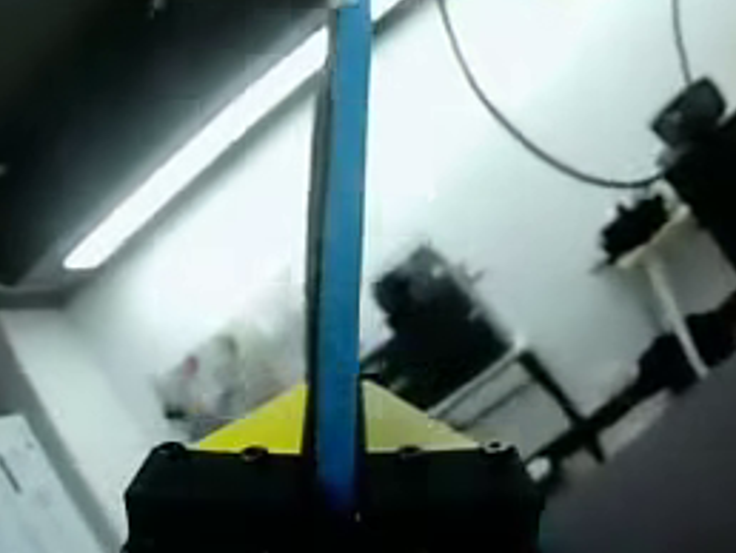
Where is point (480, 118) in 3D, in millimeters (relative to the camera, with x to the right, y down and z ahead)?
(590, -807, 3009)

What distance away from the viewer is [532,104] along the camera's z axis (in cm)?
293.6

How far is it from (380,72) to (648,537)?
118.07 inches

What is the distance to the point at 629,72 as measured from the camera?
2.780 m

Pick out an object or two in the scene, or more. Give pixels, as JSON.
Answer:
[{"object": "insole", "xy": [338, 203]}]

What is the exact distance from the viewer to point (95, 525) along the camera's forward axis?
3016mm

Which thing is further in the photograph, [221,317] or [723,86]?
[221,317]

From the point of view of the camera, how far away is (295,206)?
10.875 feet

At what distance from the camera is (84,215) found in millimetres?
3279

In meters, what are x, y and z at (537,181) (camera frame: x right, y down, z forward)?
(0.859, -0.462, 2.933)

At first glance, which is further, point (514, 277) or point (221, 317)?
point (221, 317)

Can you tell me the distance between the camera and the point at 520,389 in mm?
3002

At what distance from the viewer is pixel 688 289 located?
9.029ft

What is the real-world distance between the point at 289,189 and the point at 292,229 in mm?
225

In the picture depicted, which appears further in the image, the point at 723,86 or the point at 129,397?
the point at 129,397

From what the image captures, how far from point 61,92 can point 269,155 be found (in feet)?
4.209

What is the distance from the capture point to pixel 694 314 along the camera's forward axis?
8.270 ft

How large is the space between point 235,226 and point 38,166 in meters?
1.355
